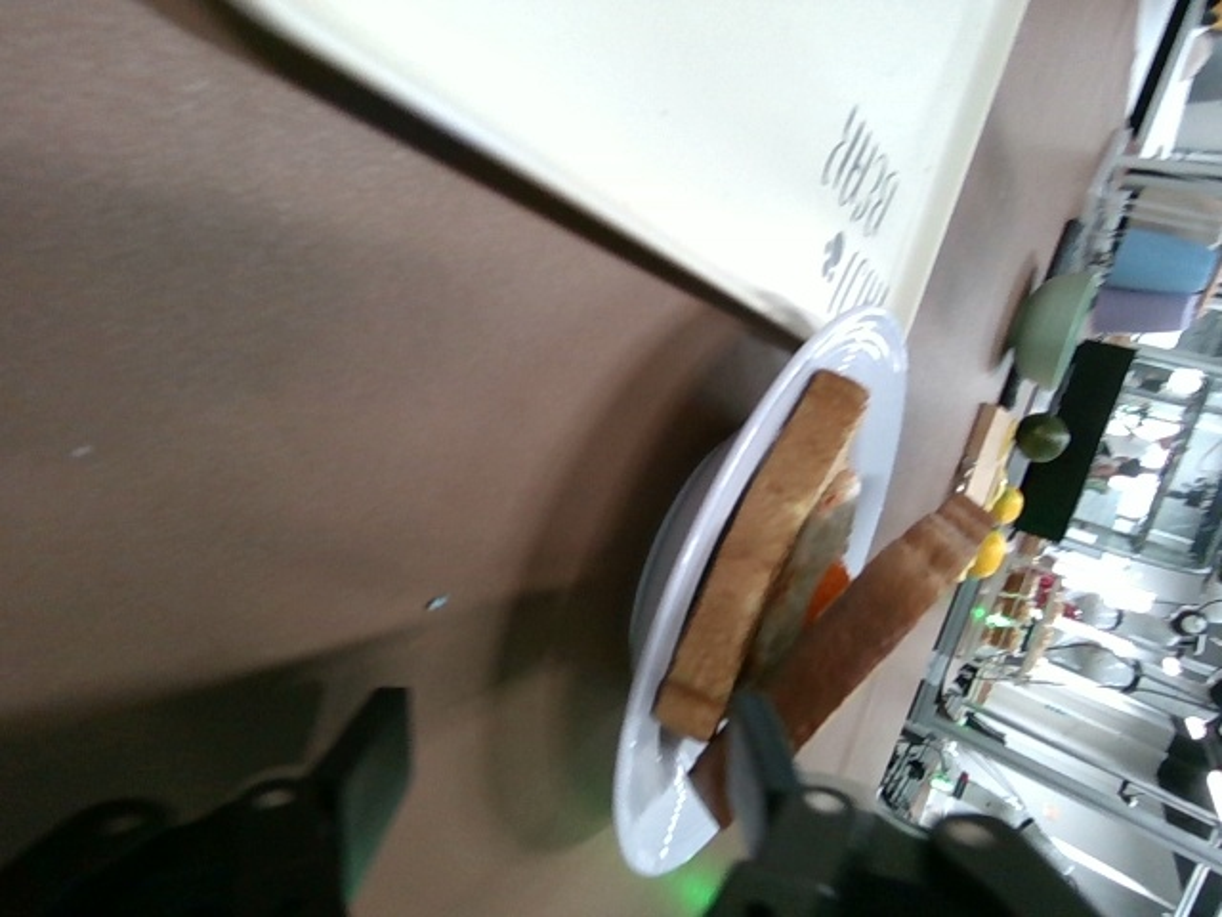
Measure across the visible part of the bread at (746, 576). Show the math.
Real size ≈ 11.5 cm
Edges: (672, 730), (843, 378)
Apparent size = √((843 - 672)² + (730 - 378)²) = 391 px
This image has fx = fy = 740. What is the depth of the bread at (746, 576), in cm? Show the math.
Distance = focal length · real size / apparent size = 740 · 11.5 / 391 = 21.8 cm
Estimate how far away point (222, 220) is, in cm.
10.3
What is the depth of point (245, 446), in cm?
11.6
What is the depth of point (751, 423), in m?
0.195
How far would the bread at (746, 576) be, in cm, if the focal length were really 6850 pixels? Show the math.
Distance = focal length · real size / apparent size = 6850 · 11.5 / 391 = 201.5 cm
